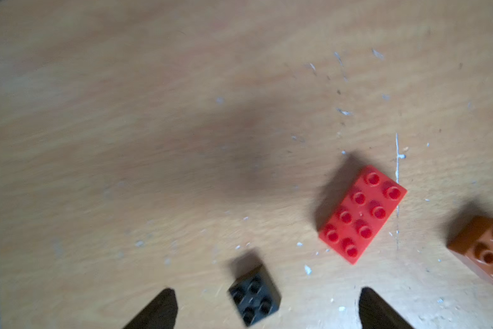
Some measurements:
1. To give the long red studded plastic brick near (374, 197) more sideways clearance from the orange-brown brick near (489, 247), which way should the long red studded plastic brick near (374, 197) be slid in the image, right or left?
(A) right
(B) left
B
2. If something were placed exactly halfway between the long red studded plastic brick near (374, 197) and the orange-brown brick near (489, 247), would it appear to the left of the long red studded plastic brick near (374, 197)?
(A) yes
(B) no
B
